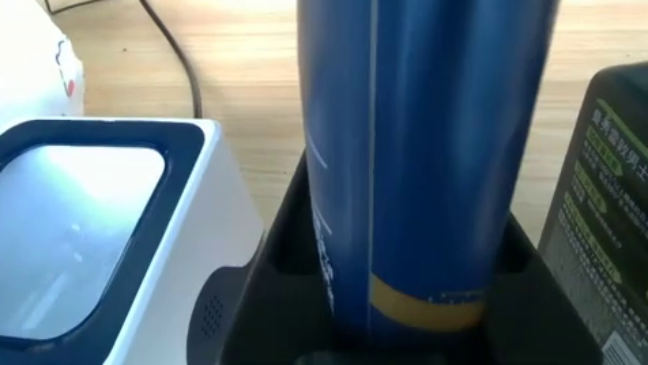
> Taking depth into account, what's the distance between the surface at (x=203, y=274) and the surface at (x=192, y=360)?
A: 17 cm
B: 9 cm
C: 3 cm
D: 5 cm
C
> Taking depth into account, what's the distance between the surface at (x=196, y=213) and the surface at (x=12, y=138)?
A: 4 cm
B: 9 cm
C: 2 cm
B
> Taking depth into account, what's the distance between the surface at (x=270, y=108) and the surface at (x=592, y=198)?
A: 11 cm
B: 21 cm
B
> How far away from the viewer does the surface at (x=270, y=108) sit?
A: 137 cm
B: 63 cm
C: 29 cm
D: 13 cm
C
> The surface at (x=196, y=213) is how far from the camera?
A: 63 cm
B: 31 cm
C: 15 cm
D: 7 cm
C
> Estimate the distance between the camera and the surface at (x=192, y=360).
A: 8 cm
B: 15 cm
B
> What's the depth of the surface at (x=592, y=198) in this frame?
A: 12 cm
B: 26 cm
A
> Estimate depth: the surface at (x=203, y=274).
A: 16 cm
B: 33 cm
A
